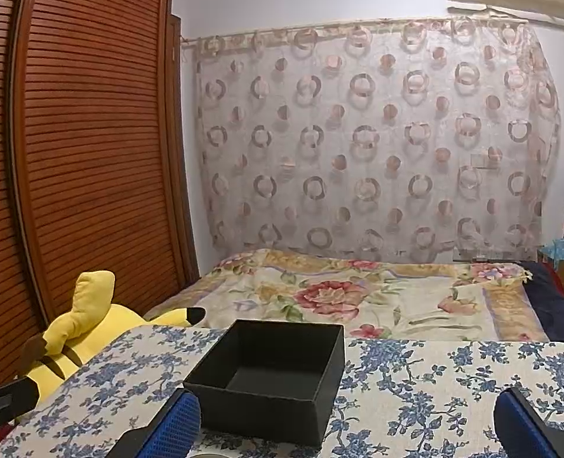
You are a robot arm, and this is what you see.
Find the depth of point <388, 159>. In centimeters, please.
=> Maybe 209.1 cm.
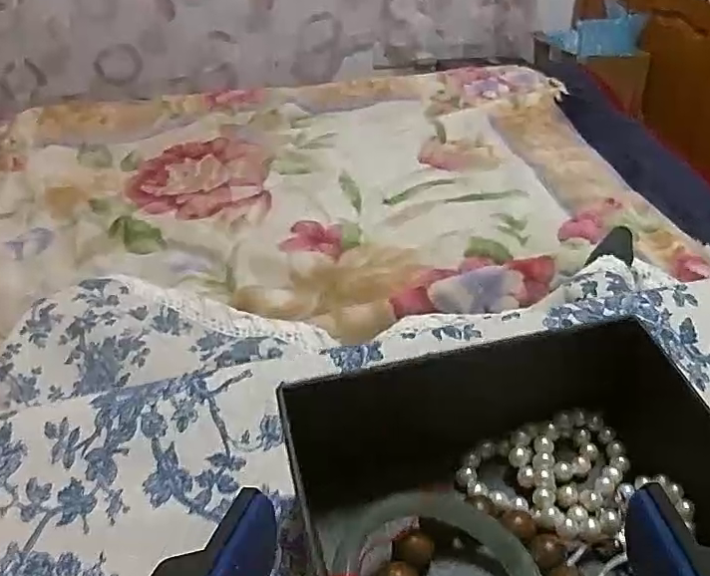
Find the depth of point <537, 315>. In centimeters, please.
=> Maybe 28.6 cm.
